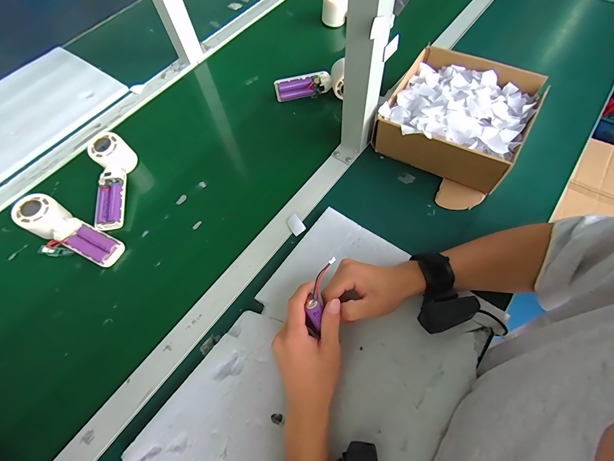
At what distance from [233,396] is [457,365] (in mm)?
270

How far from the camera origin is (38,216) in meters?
0.45

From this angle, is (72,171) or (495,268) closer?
(495,268)

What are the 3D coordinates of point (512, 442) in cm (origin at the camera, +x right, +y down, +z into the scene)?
(15.0, 15.4, 22.0)

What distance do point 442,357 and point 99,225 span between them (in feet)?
1.75

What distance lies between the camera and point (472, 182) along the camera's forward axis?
1.528ft

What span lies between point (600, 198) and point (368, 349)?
3.423 feet

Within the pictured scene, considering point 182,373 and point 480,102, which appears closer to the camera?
point 182,373

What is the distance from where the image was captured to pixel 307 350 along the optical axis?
1.012ft

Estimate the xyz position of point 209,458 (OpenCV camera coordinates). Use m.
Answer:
(-0.107, 0.251, 0.333)

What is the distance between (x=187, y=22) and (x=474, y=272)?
0.69 metres

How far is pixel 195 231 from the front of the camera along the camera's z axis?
1.586ft

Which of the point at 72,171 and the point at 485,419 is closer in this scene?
the point at 485,419

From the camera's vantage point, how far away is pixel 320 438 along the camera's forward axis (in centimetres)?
29.6

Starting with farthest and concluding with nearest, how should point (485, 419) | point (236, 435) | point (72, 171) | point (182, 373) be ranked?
point (72, 171) → point (182, 373) → point (236, 435) → point (485, 419)

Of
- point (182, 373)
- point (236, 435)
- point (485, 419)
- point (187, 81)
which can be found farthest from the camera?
point (187, 81)

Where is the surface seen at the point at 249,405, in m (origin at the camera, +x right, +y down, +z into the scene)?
(-0.067, 0.206, 0.356)

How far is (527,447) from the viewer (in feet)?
0.67

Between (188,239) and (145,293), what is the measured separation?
0.10m

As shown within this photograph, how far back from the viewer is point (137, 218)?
1.690 feet

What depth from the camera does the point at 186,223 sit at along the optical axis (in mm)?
492

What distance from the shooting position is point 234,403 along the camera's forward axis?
35.8 cm

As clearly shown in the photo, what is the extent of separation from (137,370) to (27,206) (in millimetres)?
309
